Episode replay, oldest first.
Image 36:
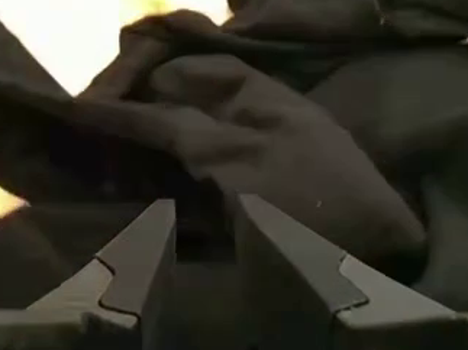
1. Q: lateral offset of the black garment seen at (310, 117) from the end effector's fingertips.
Looks like 4.0 centimetres right.
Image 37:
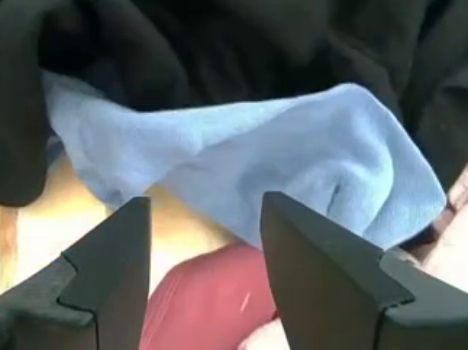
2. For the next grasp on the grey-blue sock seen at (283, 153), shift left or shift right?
Right, no doubt.
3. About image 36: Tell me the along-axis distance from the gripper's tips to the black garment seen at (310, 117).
About 6.2 centimetres along the axis.
